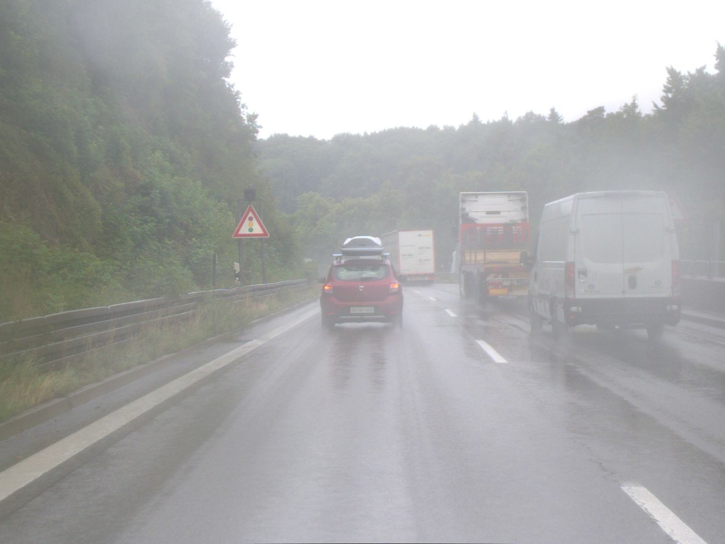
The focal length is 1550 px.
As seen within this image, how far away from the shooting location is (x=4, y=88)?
1730 inches

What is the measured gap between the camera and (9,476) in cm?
1051

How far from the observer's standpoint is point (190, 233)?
4919cm

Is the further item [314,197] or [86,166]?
[314,197]

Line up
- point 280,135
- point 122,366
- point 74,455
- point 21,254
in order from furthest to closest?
point 280,135 > point 21,254 > point 122,366 > point 74,455

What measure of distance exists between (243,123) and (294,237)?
3.92 meters

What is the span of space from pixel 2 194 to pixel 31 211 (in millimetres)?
1083

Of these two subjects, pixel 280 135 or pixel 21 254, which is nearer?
pixel 21 254

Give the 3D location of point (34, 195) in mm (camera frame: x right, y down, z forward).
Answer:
(-8950, -2075, 42364)

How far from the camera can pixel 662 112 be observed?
50119 millimetres

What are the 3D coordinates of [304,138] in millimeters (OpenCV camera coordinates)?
(-1848, -4184, 49163)

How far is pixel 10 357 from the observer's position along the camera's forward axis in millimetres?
15375

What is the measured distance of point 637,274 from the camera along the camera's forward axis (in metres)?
25.2

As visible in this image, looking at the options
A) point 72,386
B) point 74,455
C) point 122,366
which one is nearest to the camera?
point 74,455

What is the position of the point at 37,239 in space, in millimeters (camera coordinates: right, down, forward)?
(-7216, -715, 34491)

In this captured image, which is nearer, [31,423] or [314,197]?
[31,423]

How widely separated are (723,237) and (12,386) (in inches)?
1512

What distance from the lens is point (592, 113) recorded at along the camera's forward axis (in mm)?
50523

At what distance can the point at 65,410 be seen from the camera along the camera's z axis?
47.2ft

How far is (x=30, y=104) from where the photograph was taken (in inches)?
1747

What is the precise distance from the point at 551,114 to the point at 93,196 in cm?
1531

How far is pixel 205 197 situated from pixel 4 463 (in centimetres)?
3812

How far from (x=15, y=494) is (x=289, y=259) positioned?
39522mm
